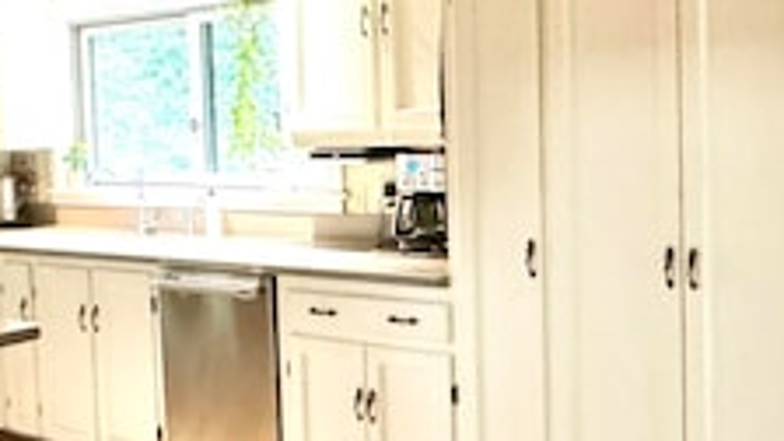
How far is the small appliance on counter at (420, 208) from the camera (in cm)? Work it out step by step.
Endpoints: (415, 152), (419, 252)
Real size ≈ 37.1 cm
Size in the image = √((419 - 415)² + (252 - 152)²) = 100 px
Focal length ≈ 1030 px
Distance = focal length × real size / size in the image = 1030 × 37.1 / 100 = 382.1 cm
